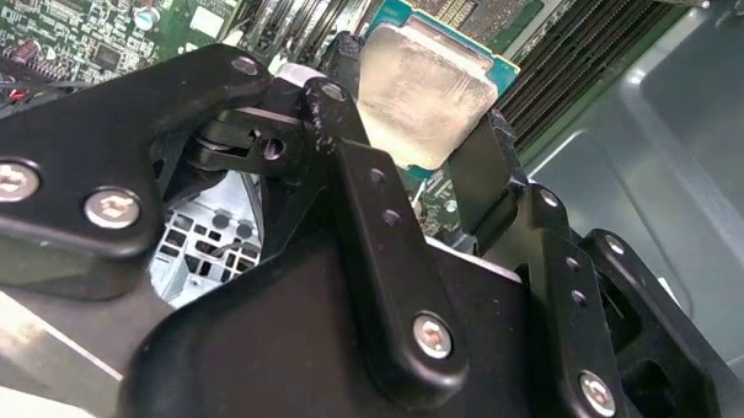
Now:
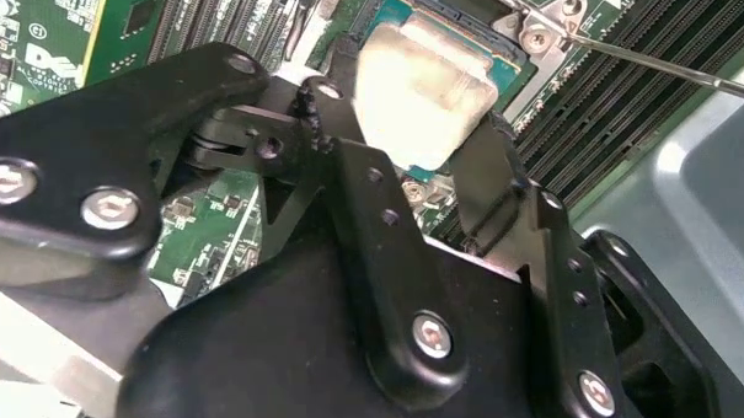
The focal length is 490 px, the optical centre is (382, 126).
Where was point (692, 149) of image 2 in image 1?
[651, 70]
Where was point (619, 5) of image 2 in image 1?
out of view
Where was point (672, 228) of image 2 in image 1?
[631, 122]
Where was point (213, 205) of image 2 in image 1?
hidden
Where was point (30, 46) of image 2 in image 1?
out of view
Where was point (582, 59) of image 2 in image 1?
out of view
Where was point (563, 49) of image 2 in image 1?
out of view
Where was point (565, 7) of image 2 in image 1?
out of view
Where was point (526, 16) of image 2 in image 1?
out of view
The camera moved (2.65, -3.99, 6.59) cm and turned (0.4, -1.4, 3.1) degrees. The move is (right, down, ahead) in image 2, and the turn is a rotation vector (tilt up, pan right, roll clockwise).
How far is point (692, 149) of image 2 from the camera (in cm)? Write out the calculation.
In image 1: (651, 70)
Lens distortion: small
Corrected for the turn = (651, 70) rotated by (-0.4, 1.4, -3.1) degrees = (663, 58)
Disparity in y = 58 - 149 = -91 px
Pixels from centre = 58 - 126 = -68 px
Depth = (focal length × move down - pixels from centre × move ahead) / disparity = (490 × (-3.99) - (-68) × 6.59) / (-91) = (-1955.1 - (-448.12)) / (-91) = -1506.98 / (-91) = 16.6 cm
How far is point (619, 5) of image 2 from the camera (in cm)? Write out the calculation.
In image 1: out of view, so can't triangulate
Depth ≈ 14.4 cm
